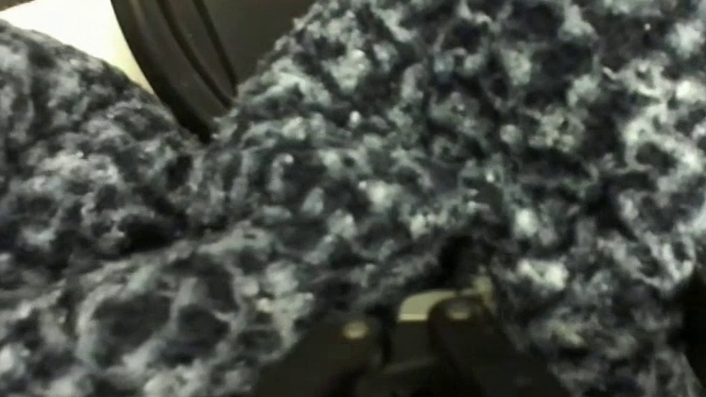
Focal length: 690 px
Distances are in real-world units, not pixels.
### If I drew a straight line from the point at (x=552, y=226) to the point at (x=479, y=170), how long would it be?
1.8 centimeters.

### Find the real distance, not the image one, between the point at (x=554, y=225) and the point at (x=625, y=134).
2.2 centimeters.

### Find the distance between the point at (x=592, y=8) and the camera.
11.7 centimeters.

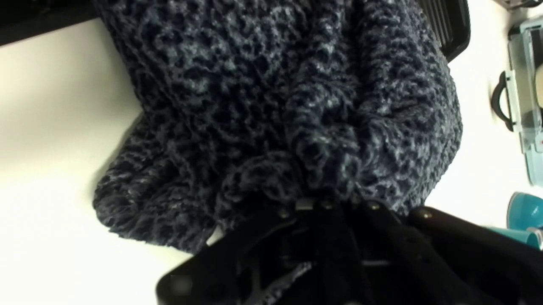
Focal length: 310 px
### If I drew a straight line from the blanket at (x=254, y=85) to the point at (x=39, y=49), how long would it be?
16.6 centimeters.

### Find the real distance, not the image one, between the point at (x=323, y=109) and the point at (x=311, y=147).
3.4 centimeters.

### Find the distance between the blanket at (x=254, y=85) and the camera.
20.3 centimeters.

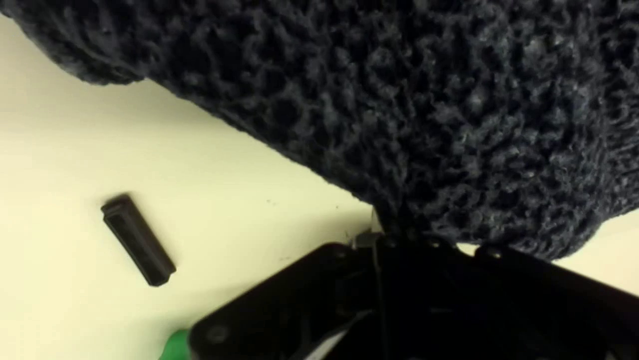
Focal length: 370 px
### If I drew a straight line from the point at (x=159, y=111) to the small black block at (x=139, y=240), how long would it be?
9.1 centimeters.

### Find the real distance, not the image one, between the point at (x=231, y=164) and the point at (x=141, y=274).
10.1 centimeters.

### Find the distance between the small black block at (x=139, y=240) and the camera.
25.7 centimeters.

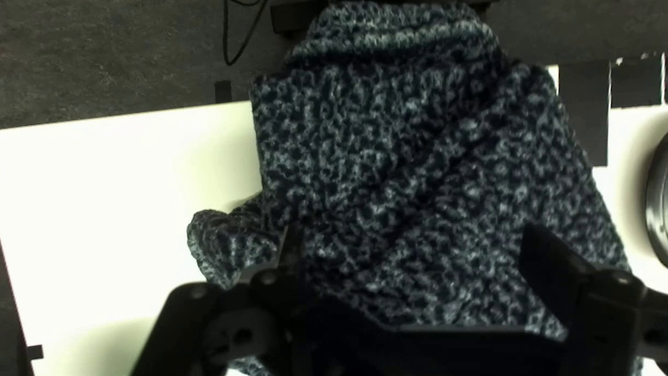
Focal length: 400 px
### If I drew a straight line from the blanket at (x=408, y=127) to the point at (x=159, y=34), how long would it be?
112.0 centimeters.

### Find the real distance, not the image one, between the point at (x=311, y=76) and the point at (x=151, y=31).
108.1 centimeters.

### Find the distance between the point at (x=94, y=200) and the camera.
43.5 centimeters.

